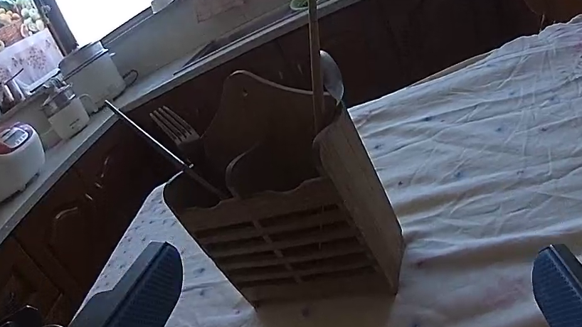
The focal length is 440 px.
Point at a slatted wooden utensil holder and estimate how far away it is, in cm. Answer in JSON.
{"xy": [327, 234], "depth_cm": 29.9}
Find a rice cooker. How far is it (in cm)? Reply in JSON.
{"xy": [7, 157], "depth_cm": 103.6}
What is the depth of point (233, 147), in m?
0.352
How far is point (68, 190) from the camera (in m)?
1.178
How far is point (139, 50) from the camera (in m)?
2.034
